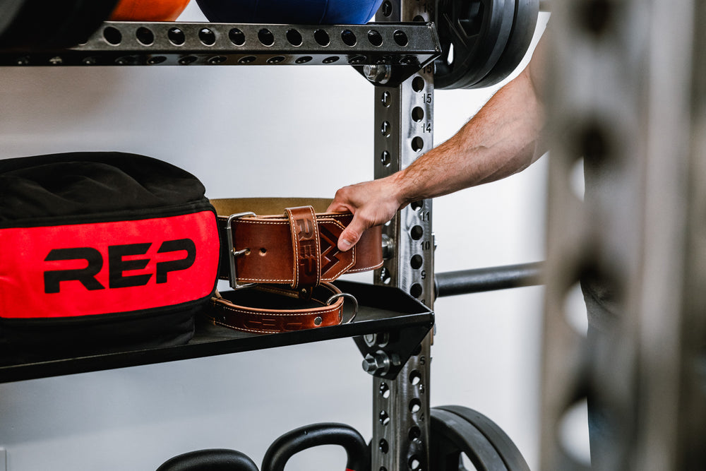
Q: depth from camera for the brown leather weightlifting belt @ x=285, y=263
[feet] Just the number.
A: 5.7
Q: Is the point at x=637, y=196 set back farther from the camera than the belt buckle? (Y/N)
A: N
Q: Is the distance from the camera to the point at x=136, y=234 greater than the distance to the point at x=683, y=23? (Y/N)
A: Y
Q: Work out how far the point at x=104, y=219 is from the camera's viewpoint. [feet] Just the number.
A: 5.1
Q: Give the 3D distance separating the brown leather weightlifting belt @ x=285, y=263 and the point at x=637, y=196. [feet] Just the number.
A: 3.4
